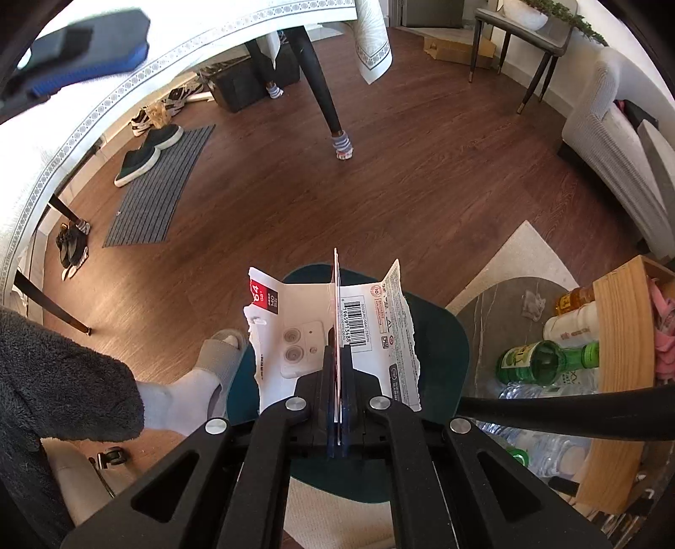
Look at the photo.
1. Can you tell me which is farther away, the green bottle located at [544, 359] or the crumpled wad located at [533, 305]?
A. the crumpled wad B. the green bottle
A
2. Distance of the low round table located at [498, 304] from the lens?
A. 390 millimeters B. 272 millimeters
A
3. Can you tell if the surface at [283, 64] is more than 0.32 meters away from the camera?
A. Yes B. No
A
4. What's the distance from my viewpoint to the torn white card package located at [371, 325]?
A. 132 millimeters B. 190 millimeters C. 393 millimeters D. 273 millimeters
A
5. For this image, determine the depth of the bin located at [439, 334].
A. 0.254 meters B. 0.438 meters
A
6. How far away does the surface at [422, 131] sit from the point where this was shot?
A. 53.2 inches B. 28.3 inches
B
